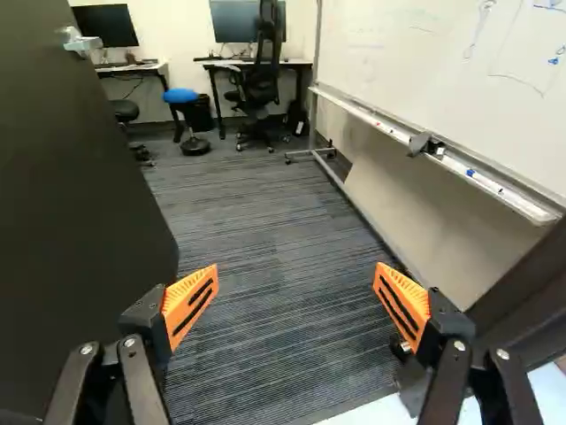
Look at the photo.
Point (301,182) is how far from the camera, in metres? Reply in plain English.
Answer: Along the camera's viewing axis, point (301,182) is 1.93 m out.
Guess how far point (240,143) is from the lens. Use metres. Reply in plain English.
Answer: From where the picture was taken, point (240,143) is about 2.51 m away.
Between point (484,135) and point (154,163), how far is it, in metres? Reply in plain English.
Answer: The direct distance between point (154,163) and point (484,135) works out to 2.56 m.
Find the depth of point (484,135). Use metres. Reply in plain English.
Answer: The depth of point (484,135) is 0.65 m.
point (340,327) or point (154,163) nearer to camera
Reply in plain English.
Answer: Of point (340,327) and point (154,163), nearest the camera position is point (340,327).
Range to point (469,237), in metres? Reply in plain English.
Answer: The range from the camera to point (469,237) is 0.88 m.
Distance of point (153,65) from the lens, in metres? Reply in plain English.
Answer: Point (153,65) sits 2.30 m from the camera.
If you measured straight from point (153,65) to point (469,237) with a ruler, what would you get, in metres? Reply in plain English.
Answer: The distance separating point (153,65) and point (469,237) is roughly 3.22 m.
